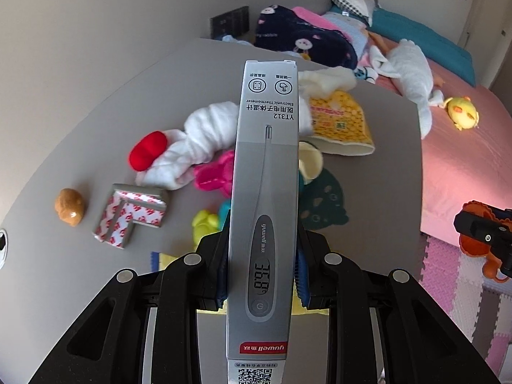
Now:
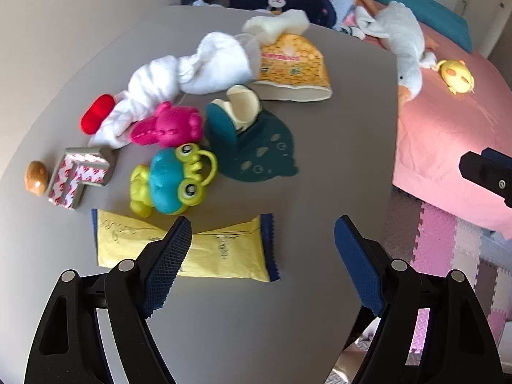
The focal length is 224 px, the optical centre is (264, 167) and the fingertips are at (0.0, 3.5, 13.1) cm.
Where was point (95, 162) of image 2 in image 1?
[149, 203]
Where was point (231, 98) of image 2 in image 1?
[302, 155]
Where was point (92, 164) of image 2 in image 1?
[145, 203]
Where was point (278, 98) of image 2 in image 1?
[327, 151]
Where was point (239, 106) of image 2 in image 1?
[310, 164]
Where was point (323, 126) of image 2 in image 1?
[366, 178]
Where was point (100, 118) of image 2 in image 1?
[153, 156]
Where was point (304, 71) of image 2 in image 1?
[349, 127]
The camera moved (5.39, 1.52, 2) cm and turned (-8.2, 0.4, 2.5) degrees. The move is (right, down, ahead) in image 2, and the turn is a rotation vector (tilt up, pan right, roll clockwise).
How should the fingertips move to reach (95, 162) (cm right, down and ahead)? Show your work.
Same point in image 1: (149, 203)
Lens distortion: too large to triangulate
Depth ≈ 16.8 cm
Right of the camera ≈ -16.0 cm
Down from the camera ≈ -0.4 cm
From the fingertips = (right, down, depth) − fingertips = (-16.0, -0.4, 16.8) − (0.0, 3.5, 13.1) = (-16.0, -3.9, 3.7) cm
Between the fingers? no
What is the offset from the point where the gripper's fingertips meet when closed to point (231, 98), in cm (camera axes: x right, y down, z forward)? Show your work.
Same point in image 1: (302, 155)
Lens distortion: small
Without the rotation = (302, 155) rotated by (8.2, -0.4, -2.5) degrees = (300, 121)
Disparity in x = 300 − 231 = 69 px
Pixels from centre = 300 − 264 = 36 px
Depth = (focal length × move right − pixels from centre × move ahead) / disparity = (224 × 5.39 − 36 × 2) / 69 = (1207.36 − 72) / 69 = 1135.36 / 69 = 16.5 cm
Right of the camera ≈ -2.5 cm
Down from the camera ≈ -5.3 cm
From the fingertips = (right, down, depth) − fingertips = (-2.5, -5.3, 16.5) − (0.0, 3.5, 13.1) = (-2.5, -8.8, 3.4) cm
Between the fingers? no
